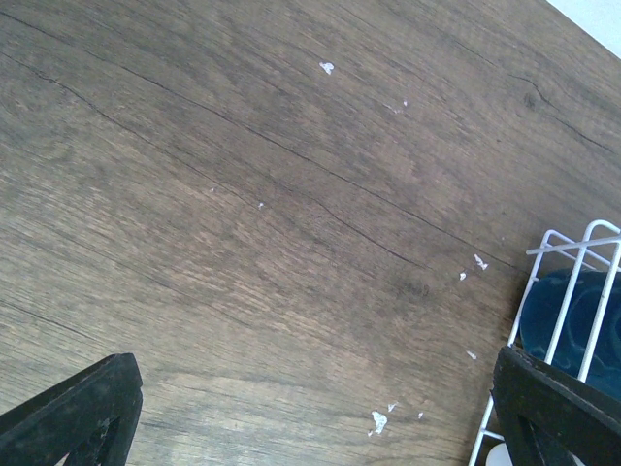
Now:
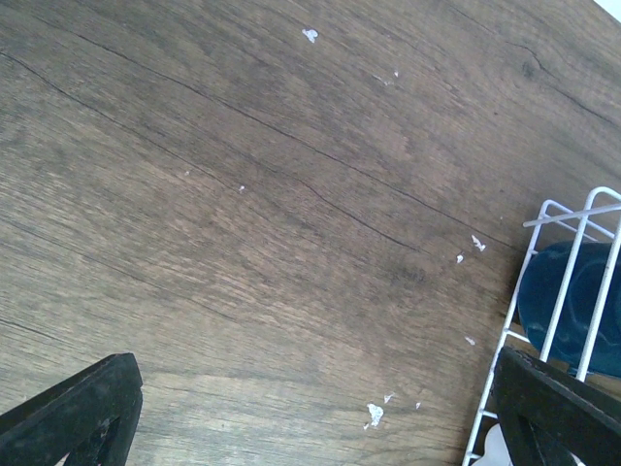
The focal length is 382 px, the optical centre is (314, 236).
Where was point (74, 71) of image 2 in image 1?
[116, 98]
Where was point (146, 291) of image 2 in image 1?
[170, 297]
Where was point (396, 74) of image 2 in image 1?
[405, 103]
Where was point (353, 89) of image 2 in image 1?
[365, 117]
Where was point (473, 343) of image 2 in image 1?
[474, 357]
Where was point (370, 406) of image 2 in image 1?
[374, 414]
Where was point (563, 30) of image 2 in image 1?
[563, 64]
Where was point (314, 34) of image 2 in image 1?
[331, 67]
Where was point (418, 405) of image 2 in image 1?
[421, 415]
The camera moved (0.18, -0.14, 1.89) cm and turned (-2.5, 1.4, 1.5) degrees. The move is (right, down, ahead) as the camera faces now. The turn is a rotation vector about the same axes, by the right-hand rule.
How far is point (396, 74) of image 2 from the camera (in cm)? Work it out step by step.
Same point in image 1: (405, 103)
Lens distortion: small
Without the rotation = (405, 103) rotated by (2.5, -1.4, -1.5) degrees = (393, 83)
Parallax in y = 83 - 74 = 9 px, too small to triangulate
Depth ~ 25.8 cm
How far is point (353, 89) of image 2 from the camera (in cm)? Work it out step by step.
Same point in image 1: (365, 117)
Lens distortion: small
Without the rotation = (365, 117) rotated by (2.5, -1.4, -1.5) degrees = (353, 98)
Parallax in y = 98 - 89 = 9 px, too small to triangulate
Depth ~ 24.8 cm
